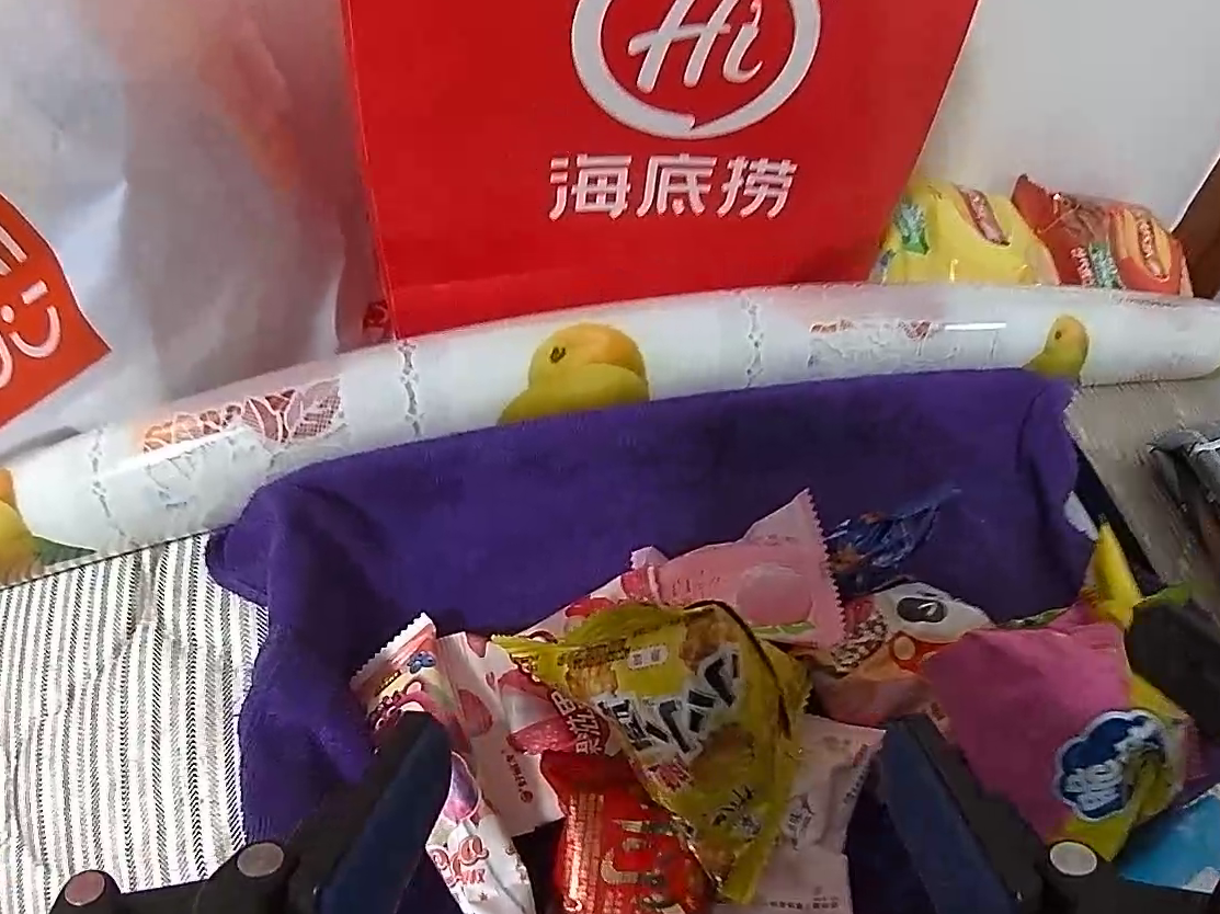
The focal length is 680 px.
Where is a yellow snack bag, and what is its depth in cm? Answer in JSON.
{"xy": [677, 716], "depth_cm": 13.3}
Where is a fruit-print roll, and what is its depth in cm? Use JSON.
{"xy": [567, 363], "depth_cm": 21.8}
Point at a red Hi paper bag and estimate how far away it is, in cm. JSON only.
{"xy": [665, 45], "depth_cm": 17.5}
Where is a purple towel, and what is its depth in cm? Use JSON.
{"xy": [567, 529], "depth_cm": 24.1}
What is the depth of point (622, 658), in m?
0.136
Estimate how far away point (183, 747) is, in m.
0.181
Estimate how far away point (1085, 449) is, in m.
0.325
